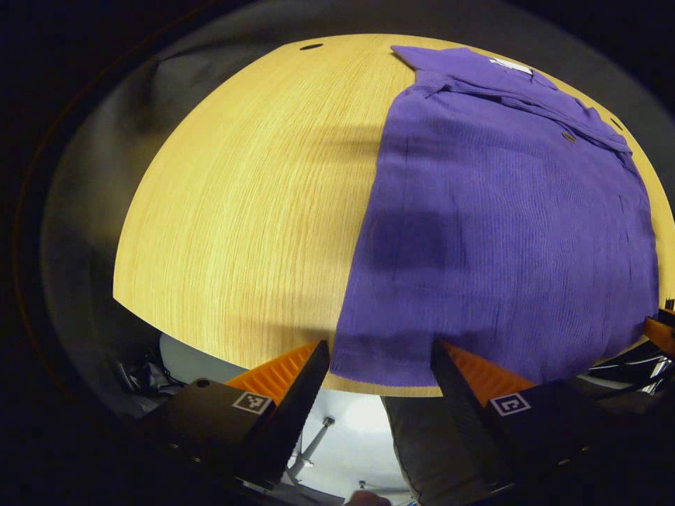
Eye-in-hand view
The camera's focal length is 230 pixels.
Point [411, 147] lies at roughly 18.0 cm from the camera.
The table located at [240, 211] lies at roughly 21.8 cm from the camera.
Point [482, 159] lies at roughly 16.1 cm from the camera.
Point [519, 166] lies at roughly 15.2 cm from the camera.
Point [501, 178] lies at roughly 15.3 cm from the camera.
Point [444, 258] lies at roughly 15.3 cm from the camera.
